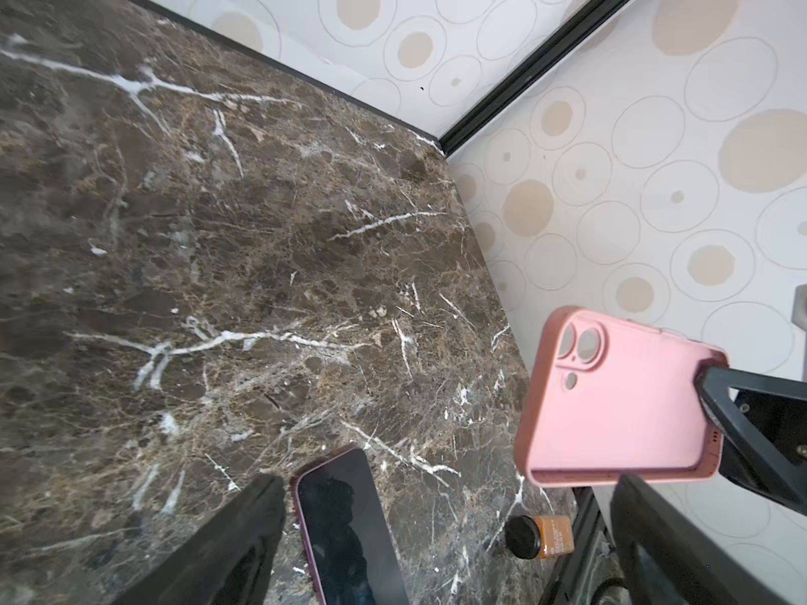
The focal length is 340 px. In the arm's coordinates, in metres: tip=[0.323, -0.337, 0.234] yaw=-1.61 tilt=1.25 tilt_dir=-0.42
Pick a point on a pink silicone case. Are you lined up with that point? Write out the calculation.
Pink silicone case: at (629, 423)
Going straight down, the gripper lands at: (181, 533)
Gap right in the picture ~ 0.119 m
Gap up in the picture ~ 0.041 m
Picture right, in the arm's axes = (cos(yaw), sin(yaw)) = (cos(-1.61), sin(-1.61)) = (-0.039, -0.999)
Picture up, in the arm's axes = (-sin(yaw), cos(yaw)) = (0.999, -0.039)
Move = gap right * picture right + gap up * picture up = 0.119 * (-0.039, -0.999) + 0.041 * (0.999, -0.039) = (0.036, -0.120) m
Target = tip + move = (0.323, -0.337) + (0.036, -0.120) = (0.359, -0.457) m
Distance to move = sqrt(0.036**2 + (-0.120)**2) = 0.125 m
Lined up (within 0.02 m)? 0.125 >= 0.02, so no
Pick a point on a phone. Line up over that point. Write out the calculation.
Phone: at (350, 549)
Going straight down, the gripper lands at: (181, 533)
Gap right in the picture ~ 0.123 m
Gap up in the picture ~ -0.007 m
Picture right, in the arm's axes = (cos(yaw), sin(yaw)) = (cos(-1.61), sin(-1.61)) = (-0.039, -0.999)
Picture up, in the arm's axes = (-sin(yaw), cos(yaw)) = (0.999, -0.039)
Move = gap right * picture right + gap up * picture up = 0.123 * (-0.039, -0.999) + (-0.007) * (0.999, -0.039) = (-0.012, -0.123) m
Target = tip + move = (0.323, -0.337) + (-0.012, -0.123) = (0.311, -0.460) m
Distance to move = sqrt((-0.012)**2 + (-0.123)**2) = 0.124 m
Lined up to begin with (within 0.02 m)? 0.124 >= 0.02, so no
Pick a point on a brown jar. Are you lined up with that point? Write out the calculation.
Brown jar: at (538, 536)
Going straight down, the gripper lands at: (181, 533)
Gap right in the picture ~ 0.363 m
Gap up in the picture ~ 0.005 m
Picture right, in the arm's axes = (cos(yaw), sin(yaw)) = (cos(-1.61), sin(-1.61)) = (-0.039, -0.999)
Picture up, in the arm's axes = (-sin(yaw), cos(yaw)) = (0.999, -0.039)
Move = gap right * picture right + gap up * picture up = 0.363 * (-0.039, -0.999) + 0.005 * (0.999, -0.039) = (-0.009, -0.363) m
Target = tip + move = (0.323, -0.337) + (-0.009, -0.363) = (0.314, -0.700) m
Distance to move = sqrt((-0.009)**2 + (-0.363)**2) = 0.363 m
Lined up (within 0.02 m)? 0.363 >= 0.02, so no
